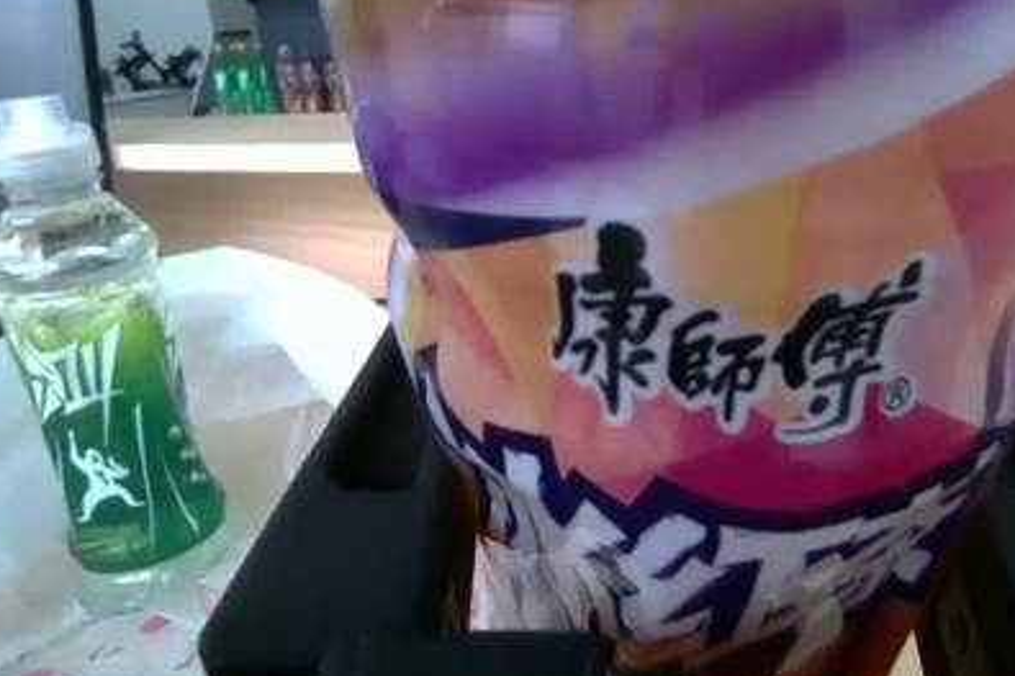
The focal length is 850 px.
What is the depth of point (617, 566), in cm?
7.3
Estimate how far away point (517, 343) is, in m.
0.066
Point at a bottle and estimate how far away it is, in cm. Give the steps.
Position in the image: (70, 260)
Edge pixels: (19, 101), (171, 584)
Size in pixels = √((171 - 19)² + (584 - 101)²) = 506 px
Physical size ≈ 23.6 cm
Depth = focal length · physical size / size in pixels = 850 · 23.6 / 506 = 39.6 cm
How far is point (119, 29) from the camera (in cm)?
376.6
